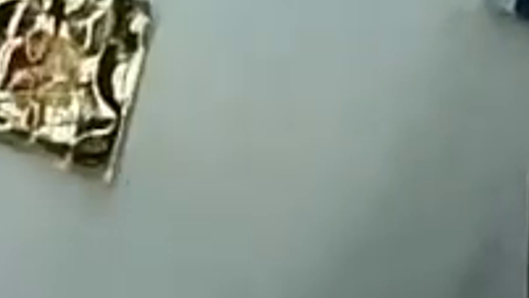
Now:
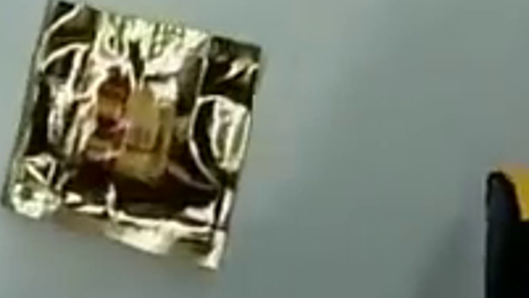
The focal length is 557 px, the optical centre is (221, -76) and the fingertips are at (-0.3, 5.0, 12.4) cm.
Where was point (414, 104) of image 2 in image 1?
[288, 64]
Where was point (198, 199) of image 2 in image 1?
[99, 123]
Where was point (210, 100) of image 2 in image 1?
[113, 45]
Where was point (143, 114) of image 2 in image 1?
[61, 55]
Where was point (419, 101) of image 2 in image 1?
[293, 62]
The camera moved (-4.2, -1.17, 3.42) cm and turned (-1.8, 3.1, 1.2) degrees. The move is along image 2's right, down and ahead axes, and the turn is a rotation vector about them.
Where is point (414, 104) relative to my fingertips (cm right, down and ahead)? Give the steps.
Match in image 1: (288, 64)
Lens distortion: too large to triangulate
Depth by eye ~ 14.4 cm
Right of the camera ~ 5.4 cm
Down from the camera ~ 5.0 cm
Offset = (right, down, depth) - fingertips = (5.4, 5.0, 14.4) - (-0.3, 5.0, 12.4) = (5.7, 0.0, 2.0) cm
Between the fingers? no
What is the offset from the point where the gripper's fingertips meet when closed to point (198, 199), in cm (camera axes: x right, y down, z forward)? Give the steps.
Match in image 1: (99, 123)
Lens distortion: significant, but it mostly cancels in the depth
Without the rotation = (99, 123) rotated by (1.8, -3.1, -1.2) degrees = (73, 109)
Parallax in x = 73 - 198 = -125 px
Pixels from centre = 73 - 221 = -148 px
Depth = (focal length * move right - pixels from centre * move ahead) / parallax = (557 * (-4.2) - (-148) * 3.42) / (-125) = (-2339.4 - (-506.16)) / (-125) = -1833.24 / (-125) = 14.7 cm
Right of the camera ~ -0.6 cm
Down from the camera ~ 8.0 cm
Offset = (right, down, depth) - fingertips = (-0.6, 8.0, 14.7) - (-0.3, 5.0, 12.4) = (-0.3, 3.0, 2.3) cm
Between the fingers? no
